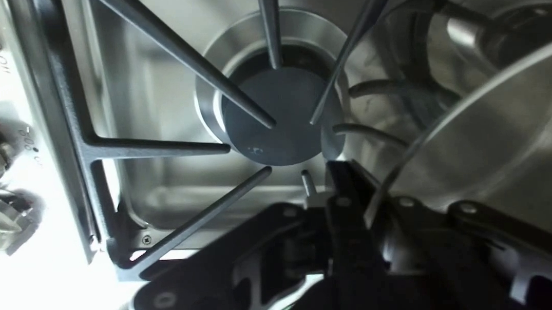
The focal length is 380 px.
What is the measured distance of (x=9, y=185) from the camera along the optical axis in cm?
27.2

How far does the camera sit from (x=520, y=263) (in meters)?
0.103

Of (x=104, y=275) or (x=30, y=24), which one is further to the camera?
(x=104, y=275)

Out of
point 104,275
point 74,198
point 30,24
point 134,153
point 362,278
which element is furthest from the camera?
point 104,275

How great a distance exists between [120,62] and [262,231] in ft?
0.648

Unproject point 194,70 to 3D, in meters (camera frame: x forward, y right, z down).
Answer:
(0.205, -0.044, -0.047)

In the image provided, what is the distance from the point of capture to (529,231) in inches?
4.36

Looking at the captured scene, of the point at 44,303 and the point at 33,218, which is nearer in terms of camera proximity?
the point at 33,218

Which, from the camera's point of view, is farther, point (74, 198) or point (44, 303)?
point (44, 303)

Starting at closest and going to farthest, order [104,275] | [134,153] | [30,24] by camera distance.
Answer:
[30,24] < [134,153] < [104,275]

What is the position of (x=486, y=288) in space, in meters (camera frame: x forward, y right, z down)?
(0.080, 0.044, 0.028)

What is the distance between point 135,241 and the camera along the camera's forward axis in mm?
336

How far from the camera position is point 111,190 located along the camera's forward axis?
27.0 centimetres

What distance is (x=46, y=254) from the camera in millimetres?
315

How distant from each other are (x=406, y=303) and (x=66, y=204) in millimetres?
264

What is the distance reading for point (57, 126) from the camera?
0.237 m

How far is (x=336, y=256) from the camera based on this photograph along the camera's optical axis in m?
0.093

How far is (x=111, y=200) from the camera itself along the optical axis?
0.275 meters

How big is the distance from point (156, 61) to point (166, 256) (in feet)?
0.549

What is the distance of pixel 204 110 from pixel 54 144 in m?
0.109

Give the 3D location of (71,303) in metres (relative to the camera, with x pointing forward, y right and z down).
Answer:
(0.402, -0.216, 0.156)
